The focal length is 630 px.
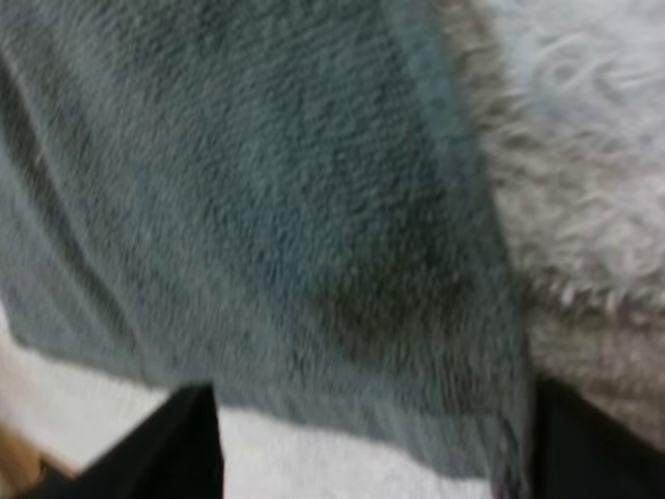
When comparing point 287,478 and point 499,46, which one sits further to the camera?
point 287,478

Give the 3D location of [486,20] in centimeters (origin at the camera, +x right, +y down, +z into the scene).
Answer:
(2.0, -3.2, 8.7)

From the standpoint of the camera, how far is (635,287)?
9.0cm

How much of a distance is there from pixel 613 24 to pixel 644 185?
0.068ft

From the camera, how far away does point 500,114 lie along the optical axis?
0.300ft

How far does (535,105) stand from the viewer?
0.087 meters

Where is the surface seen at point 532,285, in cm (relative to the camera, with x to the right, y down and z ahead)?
(3.1, 0.4, 10.3)

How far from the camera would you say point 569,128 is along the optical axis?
0.281 feet

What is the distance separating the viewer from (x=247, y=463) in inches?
7.88

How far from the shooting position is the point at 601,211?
88mm

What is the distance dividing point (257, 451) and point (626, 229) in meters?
0.140

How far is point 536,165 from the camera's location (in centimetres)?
9.1

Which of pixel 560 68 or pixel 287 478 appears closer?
pixel 560 68

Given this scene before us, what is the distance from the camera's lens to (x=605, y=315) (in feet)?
0.311

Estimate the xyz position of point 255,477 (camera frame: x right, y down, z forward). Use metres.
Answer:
(-0.027, 0.070, 0.204)

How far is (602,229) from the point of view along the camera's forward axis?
89 mm

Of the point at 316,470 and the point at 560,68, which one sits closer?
the point at 560,68

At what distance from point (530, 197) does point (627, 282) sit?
18 millimetres
